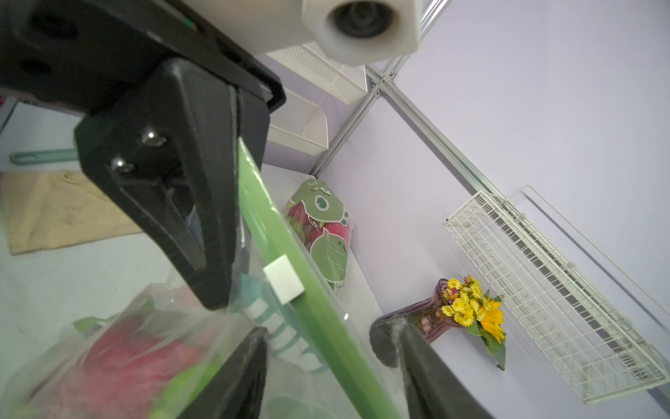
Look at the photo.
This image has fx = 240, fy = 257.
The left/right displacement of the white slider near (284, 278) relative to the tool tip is 1.6 cm left.
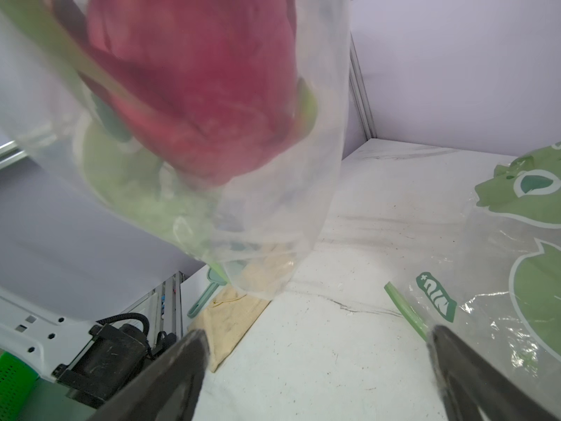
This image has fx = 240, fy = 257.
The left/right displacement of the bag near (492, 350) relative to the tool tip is 16.0 cm right.
